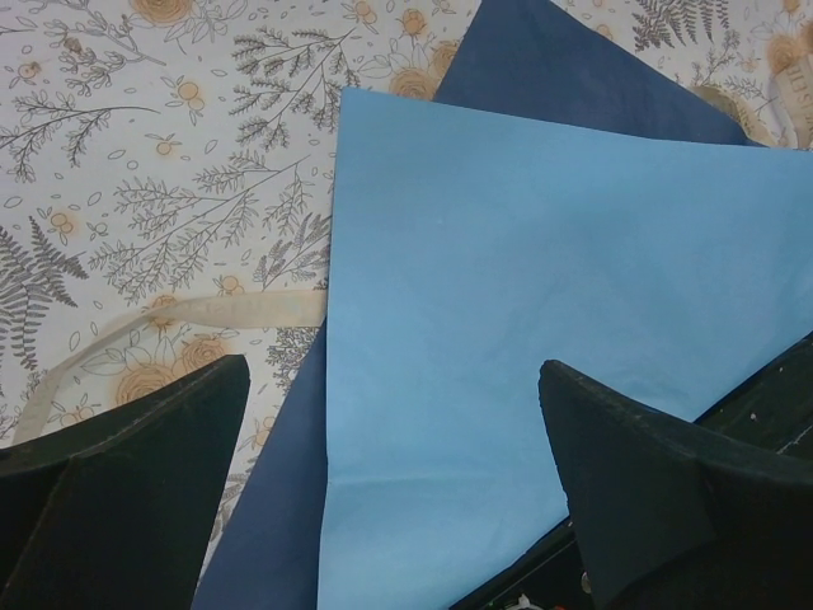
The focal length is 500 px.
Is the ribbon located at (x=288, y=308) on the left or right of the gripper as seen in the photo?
left

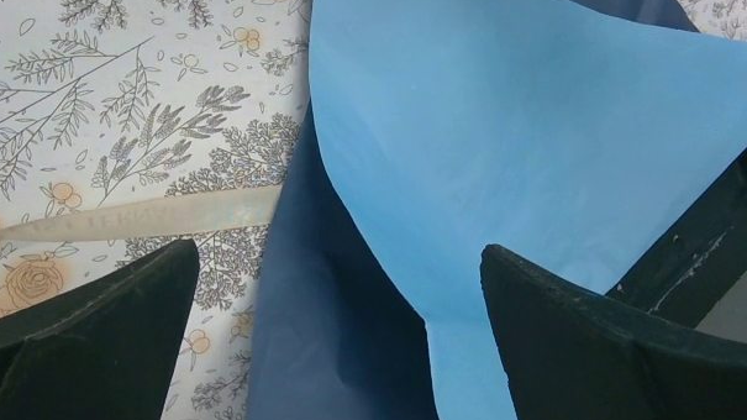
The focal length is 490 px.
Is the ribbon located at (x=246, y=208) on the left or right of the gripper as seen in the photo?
left

